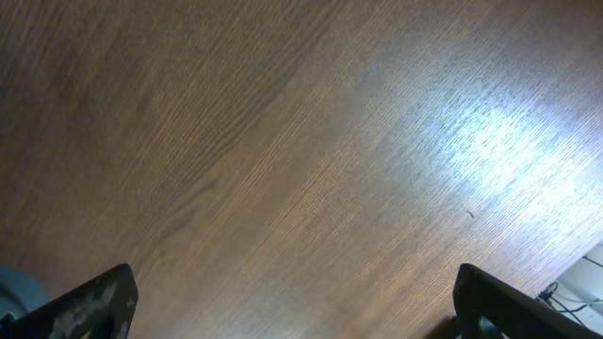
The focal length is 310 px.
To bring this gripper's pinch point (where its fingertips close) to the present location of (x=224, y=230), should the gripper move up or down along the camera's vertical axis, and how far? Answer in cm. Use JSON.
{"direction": "down", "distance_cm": 2.7}

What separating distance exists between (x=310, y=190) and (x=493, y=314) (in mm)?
227

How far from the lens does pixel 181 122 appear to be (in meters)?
0.271

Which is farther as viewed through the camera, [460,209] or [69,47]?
[460,209]

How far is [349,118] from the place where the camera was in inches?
10.95

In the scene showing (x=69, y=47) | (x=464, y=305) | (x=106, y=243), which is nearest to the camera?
(x=464, y=305)

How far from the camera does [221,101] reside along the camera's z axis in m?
0.267

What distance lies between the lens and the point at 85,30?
9.61 inches

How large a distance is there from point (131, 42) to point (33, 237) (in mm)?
218

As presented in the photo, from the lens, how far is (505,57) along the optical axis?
0.268m

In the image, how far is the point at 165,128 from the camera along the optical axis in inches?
10.71

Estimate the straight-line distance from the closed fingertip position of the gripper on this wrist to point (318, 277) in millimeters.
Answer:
251

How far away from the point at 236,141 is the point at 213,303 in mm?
185

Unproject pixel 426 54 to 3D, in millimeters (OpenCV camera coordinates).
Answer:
(111, -99, 264)

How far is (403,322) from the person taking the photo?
0.358 m

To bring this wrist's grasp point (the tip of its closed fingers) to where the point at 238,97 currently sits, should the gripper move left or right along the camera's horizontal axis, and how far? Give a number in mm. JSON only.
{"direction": "left", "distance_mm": 52}

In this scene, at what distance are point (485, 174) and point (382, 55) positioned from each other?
160 millimetres

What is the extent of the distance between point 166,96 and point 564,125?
14.65 inches

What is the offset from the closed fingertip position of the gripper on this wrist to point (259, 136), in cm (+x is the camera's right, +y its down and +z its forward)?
(-3.5, -6.4, 18.4)

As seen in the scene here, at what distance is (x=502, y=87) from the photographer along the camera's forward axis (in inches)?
10.87

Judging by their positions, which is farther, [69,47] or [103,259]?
[103,259]

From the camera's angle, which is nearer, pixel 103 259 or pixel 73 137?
pixel 73 137

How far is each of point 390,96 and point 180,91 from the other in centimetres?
18.5

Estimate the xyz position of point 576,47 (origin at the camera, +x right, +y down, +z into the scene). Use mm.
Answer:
(246, -107, 269)

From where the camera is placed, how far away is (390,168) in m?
0.295

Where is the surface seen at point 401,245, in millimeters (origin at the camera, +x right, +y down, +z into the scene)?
(109, 82, 324)

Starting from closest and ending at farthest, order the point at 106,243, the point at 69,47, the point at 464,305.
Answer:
1. the point at 464,305
2. the point at 69,47
3. the point at 106,243
